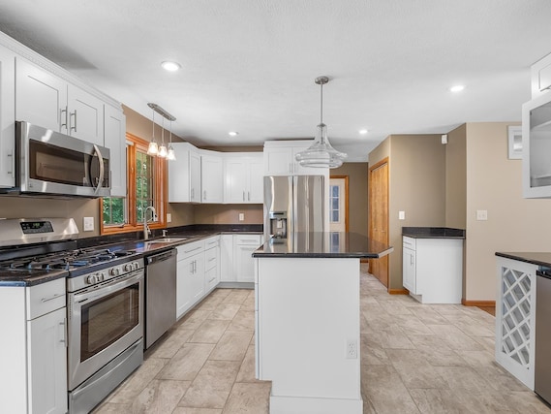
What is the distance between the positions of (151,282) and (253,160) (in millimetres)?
2950

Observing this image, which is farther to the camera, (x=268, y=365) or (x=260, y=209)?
(x=260, y=209)

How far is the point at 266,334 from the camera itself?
1.97m

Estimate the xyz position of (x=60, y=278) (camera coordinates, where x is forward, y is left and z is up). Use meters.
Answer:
(1.69, 1.20, -0.40)

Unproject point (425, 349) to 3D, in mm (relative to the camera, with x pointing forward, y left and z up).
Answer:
(2701, -1364, -1292)

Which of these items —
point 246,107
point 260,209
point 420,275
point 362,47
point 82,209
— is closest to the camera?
point 362,47

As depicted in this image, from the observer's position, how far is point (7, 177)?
1722mm

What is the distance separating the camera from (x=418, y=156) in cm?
448

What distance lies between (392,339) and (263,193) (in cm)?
271

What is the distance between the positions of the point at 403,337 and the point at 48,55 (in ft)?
12.7

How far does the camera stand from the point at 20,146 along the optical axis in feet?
5.82

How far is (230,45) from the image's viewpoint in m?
2.11

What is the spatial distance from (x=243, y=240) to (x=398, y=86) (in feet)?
10.2

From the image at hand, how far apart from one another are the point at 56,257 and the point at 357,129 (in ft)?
12.4

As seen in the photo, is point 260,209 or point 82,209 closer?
point 82,209

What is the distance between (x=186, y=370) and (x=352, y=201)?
5579mm

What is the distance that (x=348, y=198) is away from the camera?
712 centimetres

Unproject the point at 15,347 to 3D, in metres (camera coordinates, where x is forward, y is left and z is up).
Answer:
(1.52, 1.31, -0.71)

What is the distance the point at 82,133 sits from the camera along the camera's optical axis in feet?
7.54

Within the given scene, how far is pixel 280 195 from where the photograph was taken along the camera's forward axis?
463 centimetres

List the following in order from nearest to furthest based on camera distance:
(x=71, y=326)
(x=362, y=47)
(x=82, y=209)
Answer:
(x=71, y=326)
(x=362, y=47)
(x=82, y=209)

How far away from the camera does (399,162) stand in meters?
4.50

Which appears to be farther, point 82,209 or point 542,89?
point 82,209
